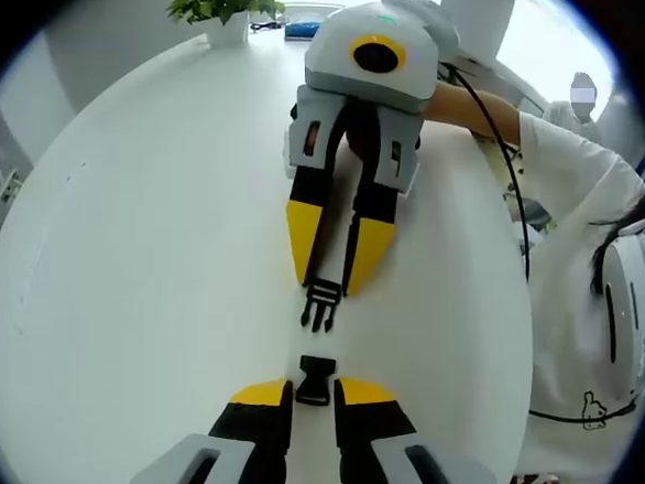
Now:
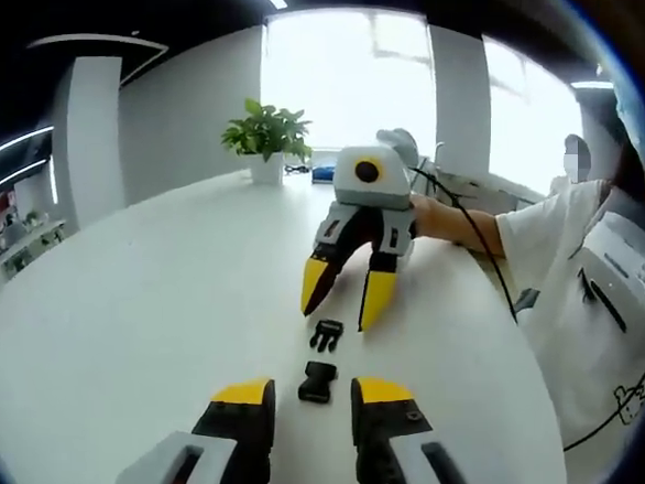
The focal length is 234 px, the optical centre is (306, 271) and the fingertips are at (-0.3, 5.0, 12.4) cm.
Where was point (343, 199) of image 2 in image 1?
[326, 86]
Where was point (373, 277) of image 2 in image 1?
[366, 226]
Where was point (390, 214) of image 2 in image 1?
[390, 116]
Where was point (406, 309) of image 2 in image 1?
[399, 242]
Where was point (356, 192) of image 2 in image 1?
[349, 80]
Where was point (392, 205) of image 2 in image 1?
[398, 105]
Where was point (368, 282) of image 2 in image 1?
[358, 233]
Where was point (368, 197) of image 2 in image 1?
[365, 90]
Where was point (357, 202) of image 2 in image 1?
[346, 92]
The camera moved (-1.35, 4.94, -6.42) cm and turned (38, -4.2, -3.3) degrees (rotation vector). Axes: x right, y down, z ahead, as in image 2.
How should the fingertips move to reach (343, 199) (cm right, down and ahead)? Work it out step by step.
Same point in image 1: (326, 86)
Lens distortion: too large to triangulate
Depth ≈ 22.3 cm
Right of the camera ≈ 3.8 cm
Down from the camera ≈ -7.2 cm
Offset = (right, down, depth) − fingertips = (3.8, -7.2, 22.3) − (-0.3, 5.0, 12.4) = (4.1, -12.2, 9.9) cm
Between the fingers? no
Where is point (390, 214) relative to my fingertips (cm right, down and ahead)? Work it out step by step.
Same point in image 1: (390, 116)
Lens distortion: too large to triangulate
Depth ≈ 21.0 cm
Right of the camera ≈ 8.1 cm
Down from the camera ≈ -5.5 cm
Offset = (right, down, depth) − fingertips = (8.1, -5.5, 21.0) − (-0.3, 5.0, 12.4) = (8.4, -10.5, 8.6) cm
Between the fingers? no
